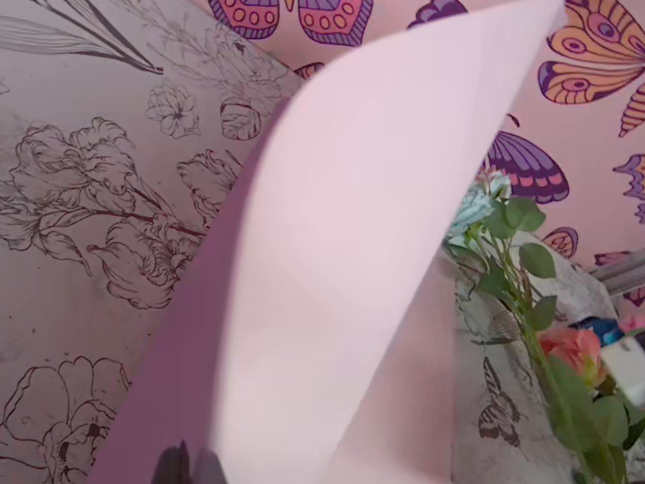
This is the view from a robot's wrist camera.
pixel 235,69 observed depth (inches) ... 20.4
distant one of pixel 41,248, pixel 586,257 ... pixel 586,257
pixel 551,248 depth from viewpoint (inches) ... 36.5
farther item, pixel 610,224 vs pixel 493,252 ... pixel 610,224
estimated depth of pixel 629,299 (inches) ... 38.1
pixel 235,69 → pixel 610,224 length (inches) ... 25.2
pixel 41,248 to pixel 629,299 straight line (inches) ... 36.8
